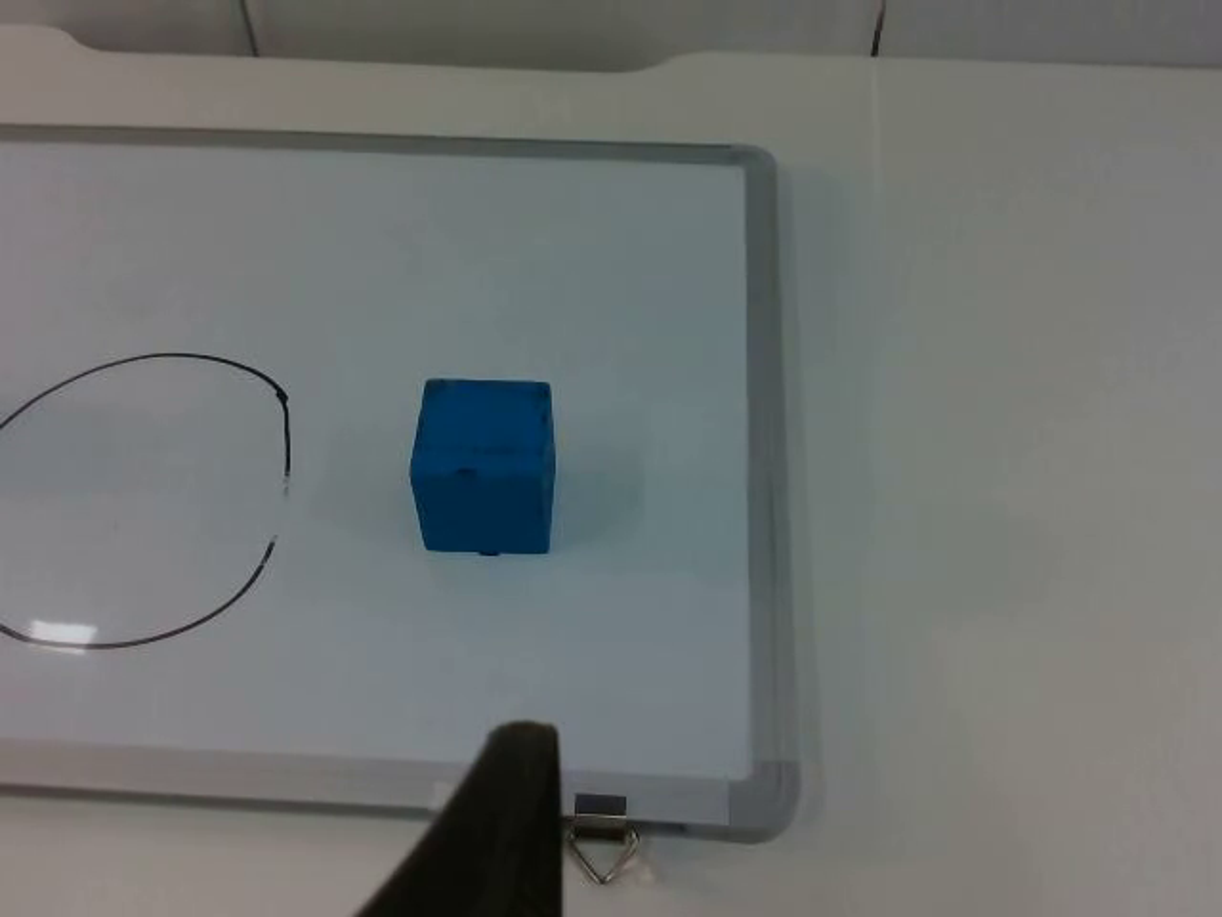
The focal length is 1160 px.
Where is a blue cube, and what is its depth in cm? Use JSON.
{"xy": [485, 440], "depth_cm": 43.0}
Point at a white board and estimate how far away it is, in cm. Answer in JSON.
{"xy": [354, 276], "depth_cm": 57.7}
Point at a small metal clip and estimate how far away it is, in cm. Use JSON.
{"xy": [600, 816], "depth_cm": 38.9}
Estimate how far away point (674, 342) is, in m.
0.541
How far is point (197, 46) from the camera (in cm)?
76.9
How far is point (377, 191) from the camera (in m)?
0.621
